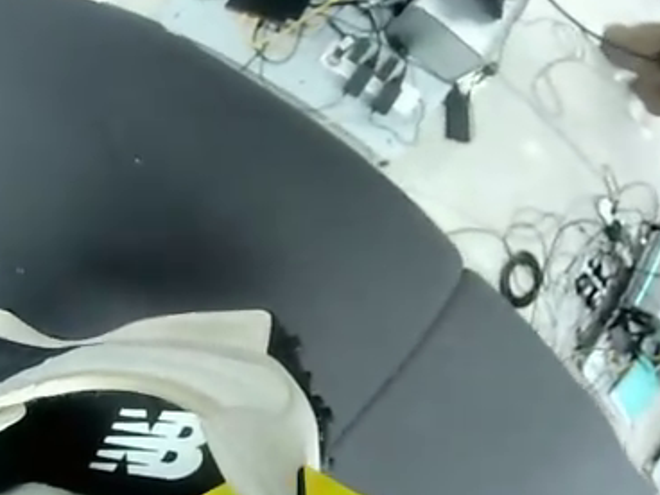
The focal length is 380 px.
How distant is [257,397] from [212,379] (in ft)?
0.05

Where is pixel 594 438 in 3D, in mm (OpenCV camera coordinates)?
(435, 265, 436)

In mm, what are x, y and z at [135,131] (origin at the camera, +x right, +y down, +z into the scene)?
(-166, -111, 296)

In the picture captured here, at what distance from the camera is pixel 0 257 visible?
0.912 feet

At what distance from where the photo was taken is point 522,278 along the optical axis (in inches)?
48.67

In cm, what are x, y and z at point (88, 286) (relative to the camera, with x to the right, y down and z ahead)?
(-22.2, 2.7, 30.0)

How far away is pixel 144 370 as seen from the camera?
10.0cm

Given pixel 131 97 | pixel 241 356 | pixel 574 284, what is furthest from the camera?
pixel 574 284

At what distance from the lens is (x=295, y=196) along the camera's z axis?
327 millimetres

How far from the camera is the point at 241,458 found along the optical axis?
8.7 centimetres

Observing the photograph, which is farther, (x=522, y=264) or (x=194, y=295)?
(x=522, y=264)

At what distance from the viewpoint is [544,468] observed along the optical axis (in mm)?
421

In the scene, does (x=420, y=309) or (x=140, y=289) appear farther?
(x=420, y=309)

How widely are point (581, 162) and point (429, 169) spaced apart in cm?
71.5

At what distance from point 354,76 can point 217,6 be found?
43.2 cm

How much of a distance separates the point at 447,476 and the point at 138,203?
1.497 ft

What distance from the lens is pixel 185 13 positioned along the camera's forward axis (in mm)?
876

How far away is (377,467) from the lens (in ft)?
1.21

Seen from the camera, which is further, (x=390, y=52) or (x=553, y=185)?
(x=553, y=185)

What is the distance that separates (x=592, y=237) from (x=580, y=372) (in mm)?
554

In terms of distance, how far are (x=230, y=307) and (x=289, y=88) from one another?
778 millimetres

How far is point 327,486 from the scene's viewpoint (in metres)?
0.09

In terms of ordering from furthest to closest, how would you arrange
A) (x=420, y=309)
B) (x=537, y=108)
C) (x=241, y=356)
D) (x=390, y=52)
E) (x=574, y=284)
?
1. (x=574, y=284)
2. (x=537, y=108)
3. (x=390, y=52)
4. (x=420, y=309)
5. (x=241, y=356)
